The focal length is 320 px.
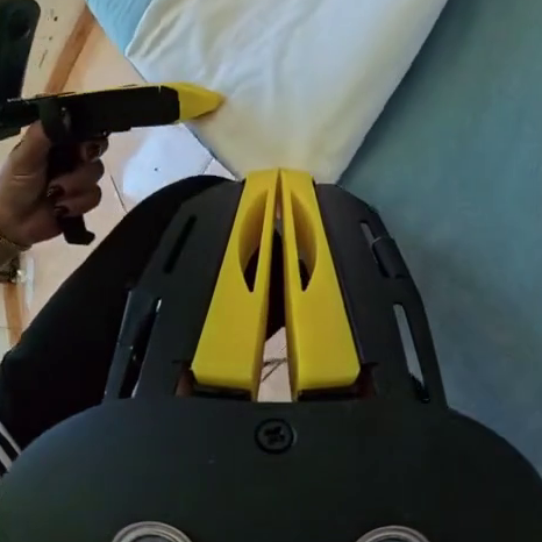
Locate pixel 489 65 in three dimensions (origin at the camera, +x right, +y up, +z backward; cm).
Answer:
(14.8, 12.7, -15.7)

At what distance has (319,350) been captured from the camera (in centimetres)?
7.1

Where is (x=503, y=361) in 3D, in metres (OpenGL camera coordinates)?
(0.137, -0.062, -0.168)

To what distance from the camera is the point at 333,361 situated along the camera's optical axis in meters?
0.070

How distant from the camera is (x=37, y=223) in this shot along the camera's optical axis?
233 mm

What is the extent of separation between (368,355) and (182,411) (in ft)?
0.130

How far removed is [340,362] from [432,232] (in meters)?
0.153

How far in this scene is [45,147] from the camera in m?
0.194

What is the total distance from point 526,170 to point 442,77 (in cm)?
8.5

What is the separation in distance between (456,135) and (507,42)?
8.0 cm

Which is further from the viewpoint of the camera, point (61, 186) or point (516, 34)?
point (61, 186)

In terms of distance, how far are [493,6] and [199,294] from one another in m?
0.263

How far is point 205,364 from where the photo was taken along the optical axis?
0.224 ft

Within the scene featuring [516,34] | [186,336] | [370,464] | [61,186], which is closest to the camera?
[370,464]

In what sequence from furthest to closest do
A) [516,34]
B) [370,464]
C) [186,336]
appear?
[516,34], [186,336], [370,464]

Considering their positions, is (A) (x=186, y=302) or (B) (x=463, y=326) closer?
(A) (x=186, y=302)

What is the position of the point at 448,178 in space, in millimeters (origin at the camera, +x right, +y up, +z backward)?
(112, 53, -181)

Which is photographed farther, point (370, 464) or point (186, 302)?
point (186, 302)

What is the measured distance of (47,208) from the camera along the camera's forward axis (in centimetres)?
23.0

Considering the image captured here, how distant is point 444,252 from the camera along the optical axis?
186 millimetres

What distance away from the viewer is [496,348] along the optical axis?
0.170m

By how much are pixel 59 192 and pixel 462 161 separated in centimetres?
29.6

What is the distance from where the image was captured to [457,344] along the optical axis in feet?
0.594
